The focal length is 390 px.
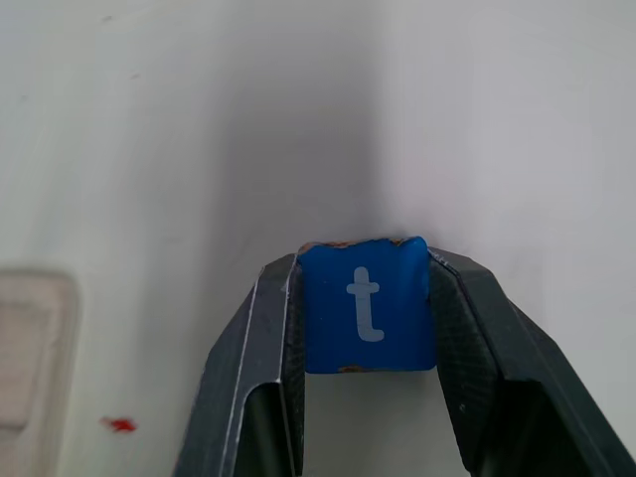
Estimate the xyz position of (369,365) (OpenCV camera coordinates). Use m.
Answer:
(0.013, 0.029, 0.090)

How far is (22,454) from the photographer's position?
0.342 feet

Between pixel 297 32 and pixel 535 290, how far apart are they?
0.102 meters

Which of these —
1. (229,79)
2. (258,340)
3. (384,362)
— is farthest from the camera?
(229,79)

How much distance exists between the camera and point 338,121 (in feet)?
0.379

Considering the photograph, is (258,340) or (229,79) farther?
(229,79)

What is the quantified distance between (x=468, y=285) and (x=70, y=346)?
10.6cm

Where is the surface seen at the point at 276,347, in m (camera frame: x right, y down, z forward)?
(-0.006, 0.018, 0.064)

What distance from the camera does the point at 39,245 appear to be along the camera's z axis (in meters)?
0.117

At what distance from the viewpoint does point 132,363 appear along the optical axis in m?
0.108

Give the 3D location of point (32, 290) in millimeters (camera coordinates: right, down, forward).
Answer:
(-82, 15, 113)

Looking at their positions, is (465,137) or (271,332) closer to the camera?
(271,332)

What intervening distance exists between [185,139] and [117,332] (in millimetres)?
60

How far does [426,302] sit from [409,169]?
0.040 meters

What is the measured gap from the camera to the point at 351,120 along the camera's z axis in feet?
0.378

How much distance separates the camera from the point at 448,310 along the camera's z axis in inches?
3.04

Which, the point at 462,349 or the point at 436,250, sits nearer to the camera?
the point at 462,349

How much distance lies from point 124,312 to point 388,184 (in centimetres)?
8.3

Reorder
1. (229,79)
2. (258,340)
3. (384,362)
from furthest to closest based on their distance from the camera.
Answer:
(229,79) > (384,362) > (258,340)

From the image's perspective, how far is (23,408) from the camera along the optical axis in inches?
4.18

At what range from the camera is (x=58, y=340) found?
0.110 meters

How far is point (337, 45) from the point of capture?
120mm

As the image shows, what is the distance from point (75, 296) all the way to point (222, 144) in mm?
62
